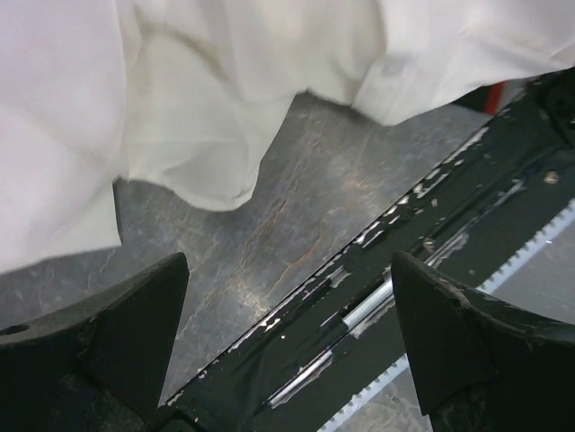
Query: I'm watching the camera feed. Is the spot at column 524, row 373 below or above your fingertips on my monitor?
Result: below
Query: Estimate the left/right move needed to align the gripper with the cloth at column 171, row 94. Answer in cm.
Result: 8.1 centimeters to the left
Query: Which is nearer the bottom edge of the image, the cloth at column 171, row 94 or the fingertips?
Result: the fingertips
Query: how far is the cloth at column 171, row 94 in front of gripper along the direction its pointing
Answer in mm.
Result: approx. 139 millimeters
